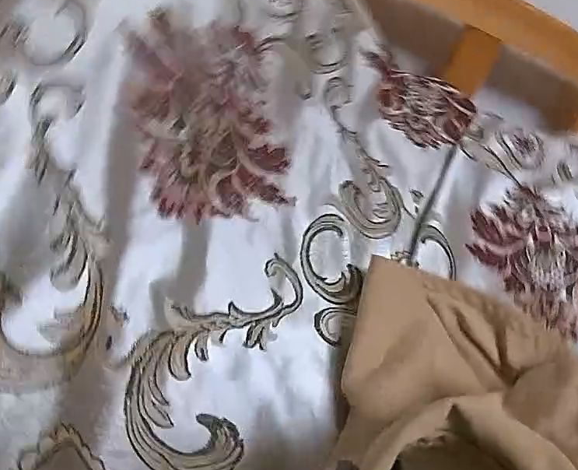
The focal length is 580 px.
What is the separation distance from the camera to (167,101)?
359mm

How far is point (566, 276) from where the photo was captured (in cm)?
47.2

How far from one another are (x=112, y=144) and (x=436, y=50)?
455 millimetres

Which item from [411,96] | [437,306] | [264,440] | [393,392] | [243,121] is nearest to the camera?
[264,440]

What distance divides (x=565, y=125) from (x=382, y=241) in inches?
16.29

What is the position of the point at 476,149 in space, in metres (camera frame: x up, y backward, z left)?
(0.092, -0.572, -0.190)

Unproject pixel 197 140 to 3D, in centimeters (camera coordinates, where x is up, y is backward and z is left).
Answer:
(6.3, -37.6, 6.1)

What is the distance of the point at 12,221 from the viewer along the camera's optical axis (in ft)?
0.776

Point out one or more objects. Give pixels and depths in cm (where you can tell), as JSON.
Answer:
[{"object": "cloth", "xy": [555, 441]}, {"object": "bed", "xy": [48, 261], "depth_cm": 24.3}]

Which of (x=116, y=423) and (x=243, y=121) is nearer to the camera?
(x=116, y=423)

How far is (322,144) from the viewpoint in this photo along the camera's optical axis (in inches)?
18.61

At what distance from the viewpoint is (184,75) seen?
38.1 cm

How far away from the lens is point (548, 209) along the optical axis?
530mm

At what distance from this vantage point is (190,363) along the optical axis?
284 millimetres

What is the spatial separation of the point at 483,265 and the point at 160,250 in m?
0.264

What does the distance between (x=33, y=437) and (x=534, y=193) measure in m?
0.521

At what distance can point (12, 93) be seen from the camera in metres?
0.276

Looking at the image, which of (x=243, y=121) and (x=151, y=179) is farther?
(x=243, y=121)
